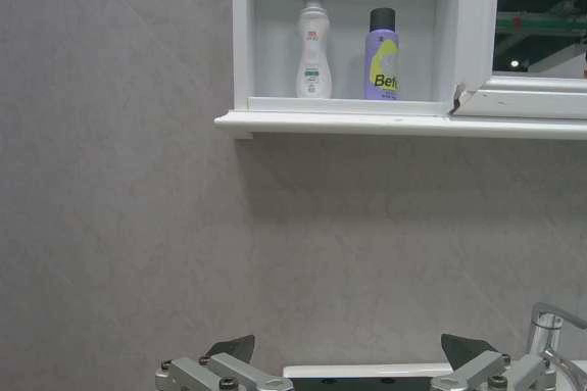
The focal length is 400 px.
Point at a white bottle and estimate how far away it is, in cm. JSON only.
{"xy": [313, 74], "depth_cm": 53.3}
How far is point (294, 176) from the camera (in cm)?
61.3
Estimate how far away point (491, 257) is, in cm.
65.8
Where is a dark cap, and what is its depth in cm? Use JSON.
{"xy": [382, 17], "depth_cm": 52.3}
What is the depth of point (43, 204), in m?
0.593
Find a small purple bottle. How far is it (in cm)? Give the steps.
Position in the image: (382, 41)
Edge pixels: (365, 54), (398, 54)
Size in the image = 398 - 365 = 33 px
True size ≈ 4.3 cm
Distance from the camera = focal length · true size / size in the image = 400 · 4.3 / 33 = 52.1 cm
